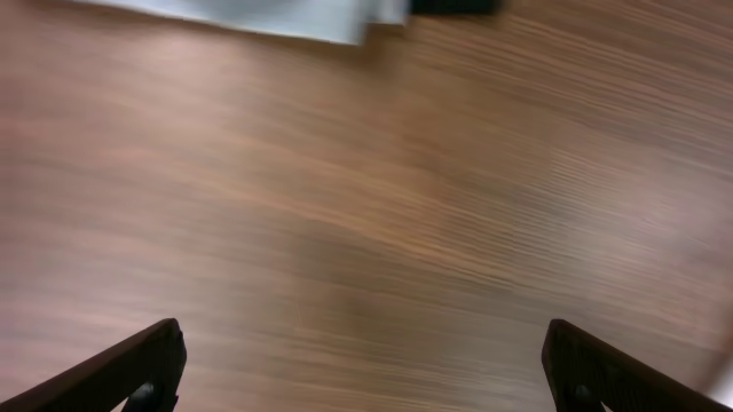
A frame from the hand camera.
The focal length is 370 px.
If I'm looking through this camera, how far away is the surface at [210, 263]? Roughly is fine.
20 cm.
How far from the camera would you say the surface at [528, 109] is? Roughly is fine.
20 cm.
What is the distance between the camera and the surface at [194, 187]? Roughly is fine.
19 cm.
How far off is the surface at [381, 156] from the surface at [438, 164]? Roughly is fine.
3 cm.
